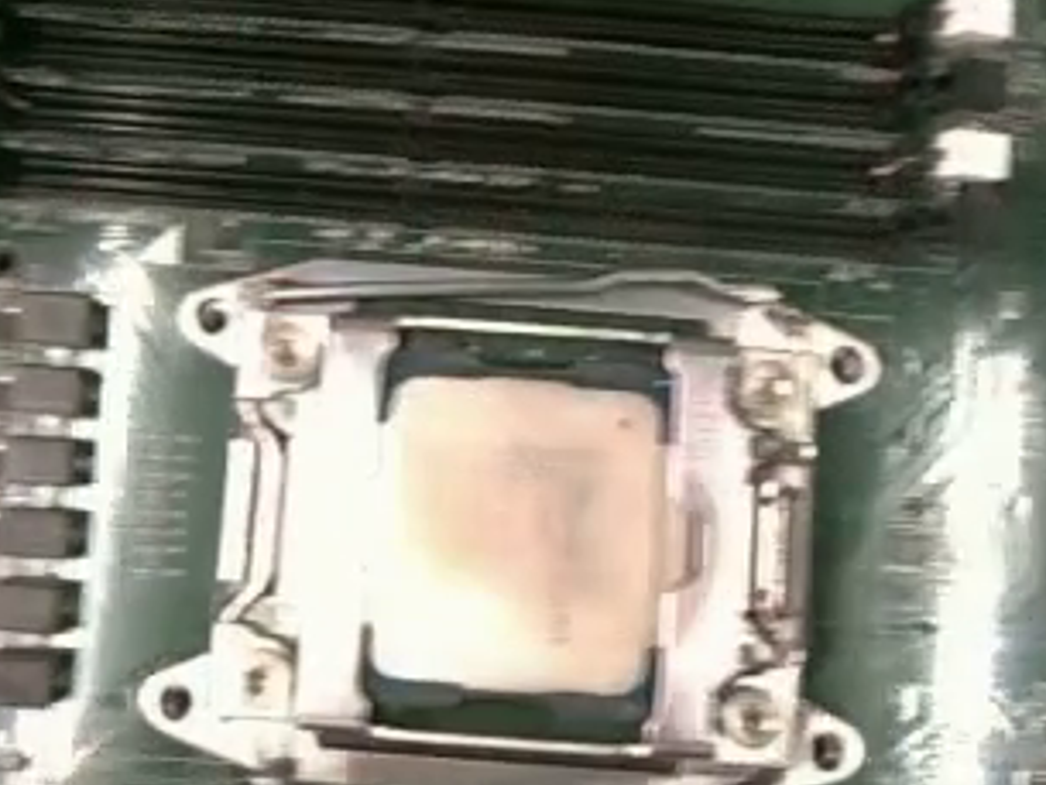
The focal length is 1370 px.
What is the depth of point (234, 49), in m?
0.203
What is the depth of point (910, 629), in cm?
19.8
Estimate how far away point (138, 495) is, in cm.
19.8
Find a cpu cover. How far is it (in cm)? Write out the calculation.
Pixel: (776, 526)
Opposite edges: (223, 517), (812, 549)
Apparent size = √((812 - 223)² + (549 - 517)²) = 590 px
Physical size ≈ 8.4 cm
Depth = focal length · physical size / apparent size = 1370 · 8.4 / 590 = 19.5 cm
